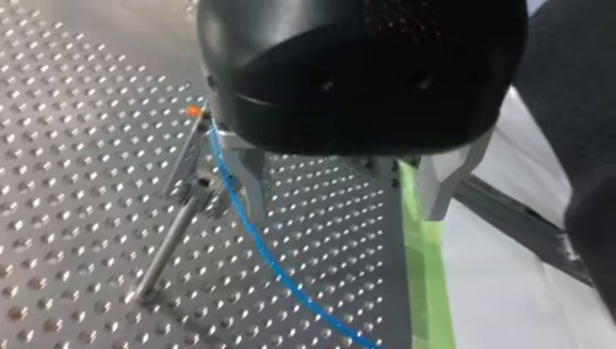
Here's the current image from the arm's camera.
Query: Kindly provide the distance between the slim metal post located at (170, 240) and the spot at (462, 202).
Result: About 439 mm.
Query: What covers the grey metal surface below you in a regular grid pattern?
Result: Holes
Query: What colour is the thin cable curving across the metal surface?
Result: The cable is blue.
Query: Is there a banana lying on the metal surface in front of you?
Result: No, there is no banana on the metal surface.
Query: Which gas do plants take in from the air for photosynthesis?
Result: Carbon dioxide
